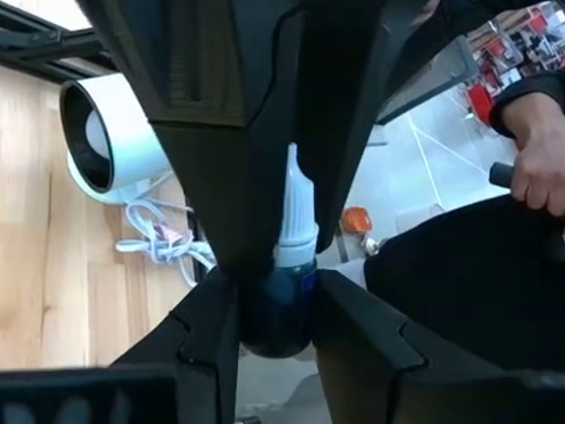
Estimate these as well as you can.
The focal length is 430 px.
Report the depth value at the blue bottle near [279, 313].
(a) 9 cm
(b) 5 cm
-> (a)
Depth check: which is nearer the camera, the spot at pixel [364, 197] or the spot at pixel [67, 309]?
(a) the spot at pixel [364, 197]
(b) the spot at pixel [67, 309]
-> (b)
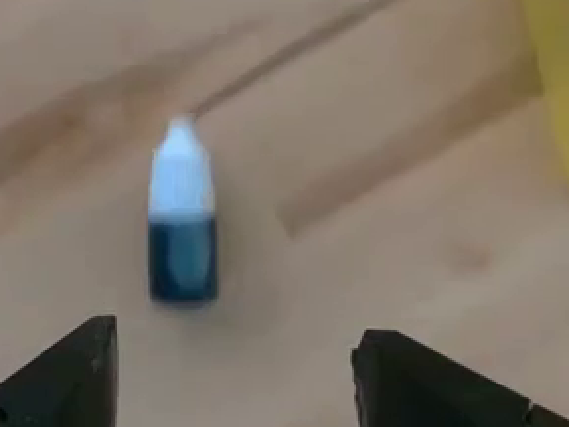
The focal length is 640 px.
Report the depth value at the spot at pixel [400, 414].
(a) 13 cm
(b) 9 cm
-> (b)
